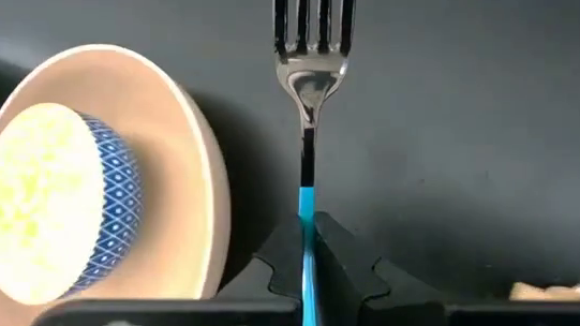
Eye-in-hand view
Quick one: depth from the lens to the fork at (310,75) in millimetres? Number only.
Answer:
101
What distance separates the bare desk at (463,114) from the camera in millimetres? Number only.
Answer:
175
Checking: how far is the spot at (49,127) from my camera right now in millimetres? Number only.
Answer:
196
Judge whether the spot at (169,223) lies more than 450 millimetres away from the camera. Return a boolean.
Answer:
False
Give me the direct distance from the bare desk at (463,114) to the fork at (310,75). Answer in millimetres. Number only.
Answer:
109
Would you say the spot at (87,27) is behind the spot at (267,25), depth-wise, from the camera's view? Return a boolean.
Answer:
True
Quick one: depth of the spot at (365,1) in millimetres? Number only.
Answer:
199
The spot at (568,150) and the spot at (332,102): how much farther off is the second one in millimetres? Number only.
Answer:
42
